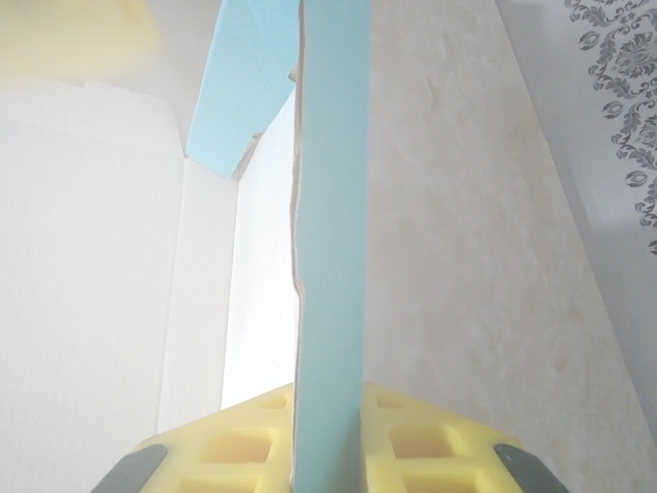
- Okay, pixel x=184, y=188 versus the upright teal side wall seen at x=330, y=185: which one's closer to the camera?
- The upright teal side wall seen at x=330, y=185.
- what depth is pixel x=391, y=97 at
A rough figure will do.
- 27 cm.
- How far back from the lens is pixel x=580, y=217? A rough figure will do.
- 36 cm.
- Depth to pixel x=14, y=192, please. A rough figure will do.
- 16 cm.
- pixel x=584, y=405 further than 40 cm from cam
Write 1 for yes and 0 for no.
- 0
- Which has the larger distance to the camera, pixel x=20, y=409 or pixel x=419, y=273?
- Pixel x=419, y=273.
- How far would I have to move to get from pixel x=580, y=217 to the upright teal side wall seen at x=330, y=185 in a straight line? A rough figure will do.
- 37 cm.
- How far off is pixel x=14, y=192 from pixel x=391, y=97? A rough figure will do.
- 22 cm.
